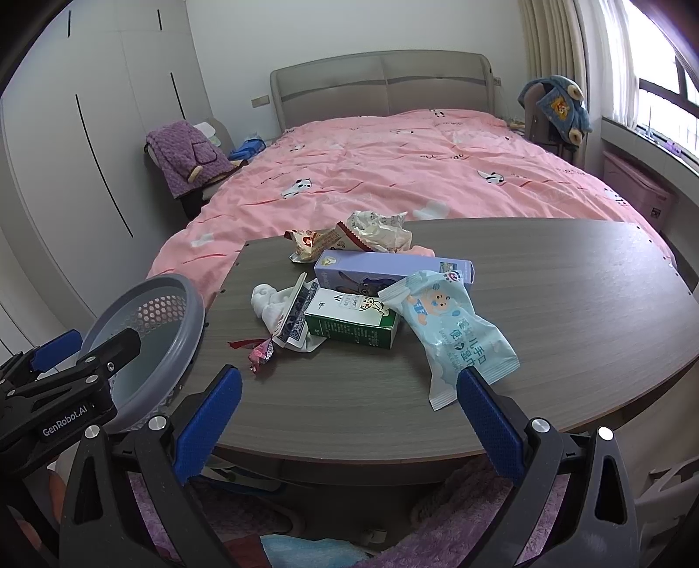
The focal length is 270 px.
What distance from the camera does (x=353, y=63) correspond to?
1.56 m

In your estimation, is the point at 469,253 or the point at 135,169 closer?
the point at 469,253

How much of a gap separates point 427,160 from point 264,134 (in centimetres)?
200.3

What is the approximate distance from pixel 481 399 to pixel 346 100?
2300 millimetres

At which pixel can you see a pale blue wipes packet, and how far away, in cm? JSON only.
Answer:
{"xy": [455, 337], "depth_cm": 17.9}

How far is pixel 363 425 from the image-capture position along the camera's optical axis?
187 millimetres

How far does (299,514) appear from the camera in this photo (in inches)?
22.52

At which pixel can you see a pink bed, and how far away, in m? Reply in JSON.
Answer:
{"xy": [393, 175], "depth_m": 0.679}

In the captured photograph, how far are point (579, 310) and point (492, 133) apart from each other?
54.37 inches

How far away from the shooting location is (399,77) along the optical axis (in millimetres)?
1609

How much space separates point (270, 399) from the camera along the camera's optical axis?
214 mm

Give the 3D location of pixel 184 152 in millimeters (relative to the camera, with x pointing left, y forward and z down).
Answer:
(921, 1132, -779)

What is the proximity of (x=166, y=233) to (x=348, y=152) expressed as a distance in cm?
129.7

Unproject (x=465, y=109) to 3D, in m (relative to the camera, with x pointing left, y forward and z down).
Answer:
(-0.890, 1.564, -1.403)

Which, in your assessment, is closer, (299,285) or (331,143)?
(299,285)

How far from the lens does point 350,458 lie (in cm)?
17.0

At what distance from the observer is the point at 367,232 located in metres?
0.30

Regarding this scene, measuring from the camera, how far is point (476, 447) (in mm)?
156

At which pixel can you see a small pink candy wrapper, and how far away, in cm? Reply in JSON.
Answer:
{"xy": [261, 352], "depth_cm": 23.0}

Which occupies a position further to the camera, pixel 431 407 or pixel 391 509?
pixel 391 509
